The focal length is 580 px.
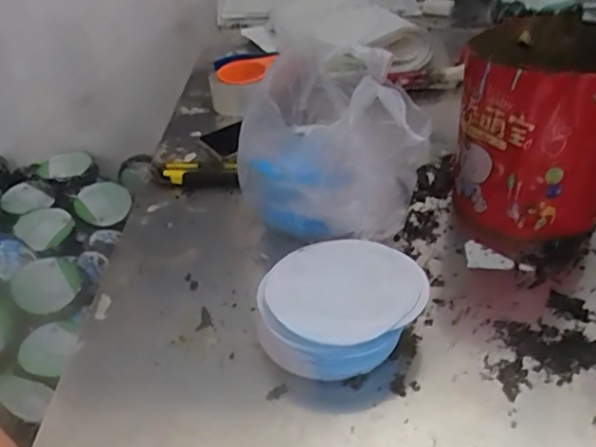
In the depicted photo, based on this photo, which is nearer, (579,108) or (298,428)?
(298,428)

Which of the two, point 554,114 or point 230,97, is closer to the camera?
point 554,114

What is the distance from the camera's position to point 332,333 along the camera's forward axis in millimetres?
462

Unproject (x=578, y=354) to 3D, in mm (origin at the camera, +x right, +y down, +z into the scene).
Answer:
(233, 109, 485)

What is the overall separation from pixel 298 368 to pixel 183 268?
0.18 m

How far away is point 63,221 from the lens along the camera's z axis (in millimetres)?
1575

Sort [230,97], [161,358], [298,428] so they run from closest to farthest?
[298,428] → [161,358] → [230,97]

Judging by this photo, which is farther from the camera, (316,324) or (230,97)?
(230,97)

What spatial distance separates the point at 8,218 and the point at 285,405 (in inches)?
55.53

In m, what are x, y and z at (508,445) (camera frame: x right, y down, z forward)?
(0.153, 0.161, 0.423)

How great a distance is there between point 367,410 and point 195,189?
1.193 ft

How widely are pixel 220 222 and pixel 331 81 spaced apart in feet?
0.66

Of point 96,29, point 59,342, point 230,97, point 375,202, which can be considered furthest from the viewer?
point 96,29

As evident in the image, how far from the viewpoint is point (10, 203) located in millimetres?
1647

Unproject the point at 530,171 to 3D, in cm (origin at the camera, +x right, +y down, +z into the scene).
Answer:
(22.5, -5.0, 56.5)

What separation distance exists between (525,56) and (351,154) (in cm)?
25.8

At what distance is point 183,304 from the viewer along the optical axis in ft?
1.82

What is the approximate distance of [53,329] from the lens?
4.331ft

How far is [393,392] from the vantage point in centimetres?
46.7

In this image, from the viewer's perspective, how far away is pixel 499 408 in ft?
1.48

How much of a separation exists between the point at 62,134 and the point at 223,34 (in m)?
0.70

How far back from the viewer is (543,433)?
16.89 inches

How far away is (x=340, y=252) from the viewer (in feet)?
1.79
